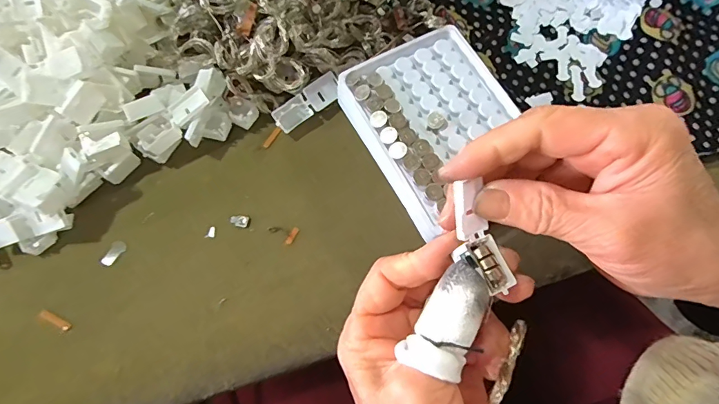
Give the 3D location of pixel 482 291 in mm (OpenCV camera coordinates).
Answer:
(52, 38, 179)

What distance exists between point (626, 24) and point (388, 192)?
0.24 meters

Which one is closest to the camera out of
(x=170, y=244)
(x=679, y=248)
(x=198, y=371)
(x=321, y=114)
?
(x=679, y=248)

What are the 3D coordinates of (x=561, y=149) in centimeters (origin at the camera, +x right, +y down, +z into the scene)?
(8.2, -2.1, 17.1)

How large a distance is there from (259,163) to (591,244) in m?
0.22

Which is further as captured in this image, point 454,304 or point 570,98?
point 570,98

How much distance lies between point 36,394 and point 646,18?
0.50 meters

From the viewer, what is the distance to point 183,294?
276mm

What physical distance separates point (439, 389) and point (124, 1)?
31.2 cm

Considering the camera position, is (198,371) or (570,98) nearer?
(198,371)

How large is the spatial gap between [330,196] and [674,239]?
19.7 centimetres

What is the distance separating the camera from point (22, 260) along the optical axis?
284mm

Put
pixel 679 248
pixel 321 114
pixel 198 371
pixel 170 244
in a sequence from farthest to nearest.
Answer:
pixel 321 114
pixel 170 244
pixel 198 371
pixel 679 248

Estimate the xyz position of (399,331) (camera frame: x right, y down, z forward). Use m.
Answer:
(0.019, 0.063, 0.208)

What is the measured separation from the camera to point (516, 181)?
18.2 cm

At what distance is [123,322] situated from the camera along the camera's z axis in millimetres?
271

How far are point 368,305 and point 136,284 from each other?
0.17 metres

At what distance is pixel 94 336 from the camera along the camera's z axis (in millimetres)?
268

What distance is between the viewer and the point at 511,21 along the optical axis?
339 millimetres

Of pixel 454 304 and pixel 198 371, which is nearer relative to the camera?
pixel 454 304

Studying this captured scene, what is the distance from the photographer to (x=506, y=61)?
0.33 meters

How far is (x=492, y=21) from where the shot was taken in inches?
13.38

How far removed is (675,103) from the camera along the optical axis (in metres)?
0.31
